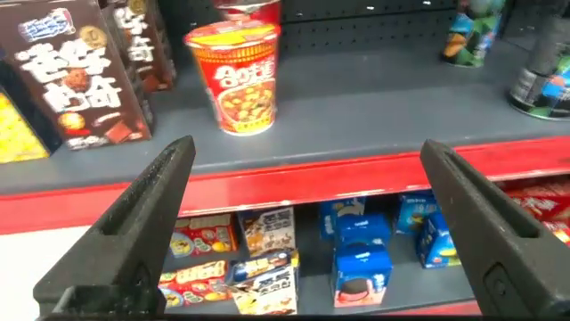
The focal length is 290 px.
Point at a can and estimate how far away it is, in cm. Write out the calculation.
Position in the image: (476, 23)
Endpoints: (452, 23), (494, 38)
Span in pixels = sqrt((494 - 452)**2 + (38 - 23)**2) = 45 px
Actual span ~ 6.2 cm
Distance = focal length * actual span / span in pixels = 290 * 6.2 / 45 = 40.0 cm
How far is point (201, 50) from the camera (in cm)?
26.9
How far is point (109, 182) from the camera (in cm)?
29.6
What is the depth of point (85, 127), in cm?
31.8
